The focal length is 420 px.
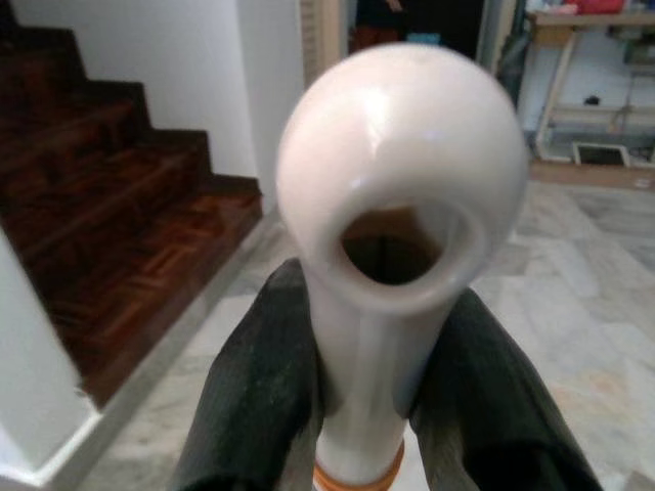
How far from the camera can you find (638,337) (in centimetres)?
109.9

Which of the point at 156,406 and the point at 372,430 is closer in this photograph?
the point at 372,430

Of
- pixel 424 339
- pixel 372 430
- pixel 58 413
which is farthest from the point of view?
pixel 58 413

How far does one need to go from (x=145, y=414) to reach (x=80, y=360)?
0.19 metres

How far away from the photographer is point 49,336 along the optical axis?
0.75m

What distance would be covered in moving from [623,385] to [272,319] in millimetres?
1186

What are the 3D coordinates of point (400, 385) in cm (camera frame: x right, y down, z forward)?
(1.2, 2.4, 6.9)

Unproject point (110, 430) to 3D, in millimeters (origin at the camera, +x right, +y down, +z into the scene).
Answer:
(-459, 391, 868)

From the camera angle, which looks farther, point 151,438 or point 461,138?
point 151,438

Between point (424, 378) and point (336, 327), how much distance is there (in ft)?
0.07

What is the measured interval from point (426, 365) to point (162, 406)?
103.4 centimetres

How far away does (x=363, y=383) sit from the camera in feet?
0.22

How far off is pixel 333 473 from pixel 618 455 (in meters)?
1.02

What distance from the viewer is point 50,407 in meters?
0.76

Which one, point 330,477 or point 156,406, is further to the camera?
point 156,406

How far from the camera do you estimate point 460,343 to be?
0.07m

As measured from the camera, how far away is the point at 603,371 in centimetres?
100.5

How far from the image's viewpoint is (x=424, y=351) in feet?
0.21

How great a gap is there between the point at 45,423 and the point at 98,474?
17.0cm

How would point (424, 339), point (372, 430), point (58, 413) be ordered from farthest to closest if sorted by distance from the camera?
point (58, 413) > point (372, 430) > point (424, 339)

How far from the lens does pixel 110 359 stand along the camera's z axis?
867mm

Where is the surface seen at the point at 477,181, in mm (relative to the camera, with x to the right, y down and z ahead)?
(23, -10, 65)

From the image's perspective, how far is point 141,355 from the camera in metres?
0.94
